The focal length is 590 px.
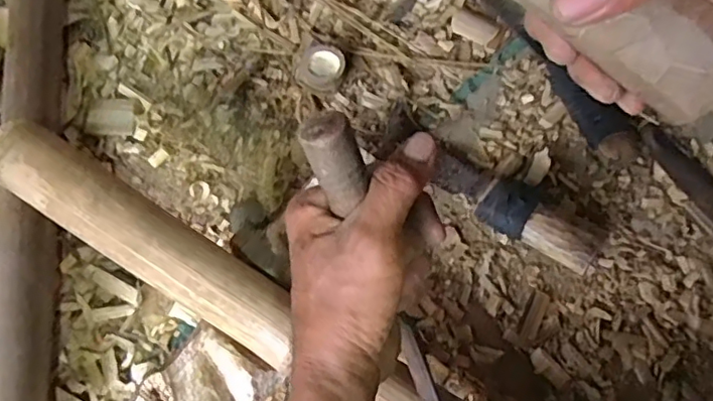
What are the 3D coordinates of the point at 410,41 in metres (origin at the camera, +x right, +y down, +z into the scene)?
(0.057, -0.169, 0.635)

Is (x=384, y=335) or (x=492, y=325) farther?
(x=492, y=325)

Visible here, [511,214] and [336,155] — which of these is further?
[511,214]

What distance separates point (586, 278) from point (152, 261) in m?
0.380

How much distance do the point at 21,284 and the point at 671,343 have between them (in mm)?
550

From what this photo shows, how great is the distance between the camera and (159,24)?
623mm

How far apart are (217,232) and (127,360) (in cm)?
13.4

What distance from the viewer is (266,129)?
1.965ft

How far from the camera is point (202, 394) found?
18.01 inches

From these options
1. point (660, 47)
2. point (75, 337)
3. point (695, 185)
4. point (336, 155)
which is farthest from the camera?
point (695, 185)

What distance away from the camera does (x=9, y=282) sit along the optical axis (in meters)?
0.472

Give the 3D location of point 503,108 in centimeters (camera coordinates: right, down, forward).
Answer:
(15.0, -9.4, 61.0)

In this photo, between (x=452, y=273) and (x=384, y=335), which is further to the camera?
(x=452, y=273)

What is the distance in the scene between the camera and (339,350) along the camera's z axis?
0.281 m

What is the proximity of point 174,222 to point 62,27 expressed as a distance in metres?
0.284

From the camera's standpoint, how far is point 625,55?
0.240 meters

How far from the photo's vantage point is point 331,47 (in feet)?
2.001

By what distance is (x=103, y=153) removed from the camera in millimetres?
582

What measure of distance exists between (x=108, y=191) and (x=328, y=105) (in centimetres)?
24.0

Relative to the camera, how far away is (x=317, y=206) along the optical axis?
0.313 meters

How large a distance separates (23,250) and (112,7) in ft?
0.934

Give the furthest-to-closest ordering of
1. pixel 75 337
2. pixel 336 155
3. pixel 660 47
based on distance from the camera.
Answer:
pixel 75 337 → pixel 336 155 → pixel 660 47

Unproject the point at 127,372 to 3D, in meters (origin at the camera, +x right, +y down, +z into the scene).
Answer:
(-0.194, 0.145, 0.504)
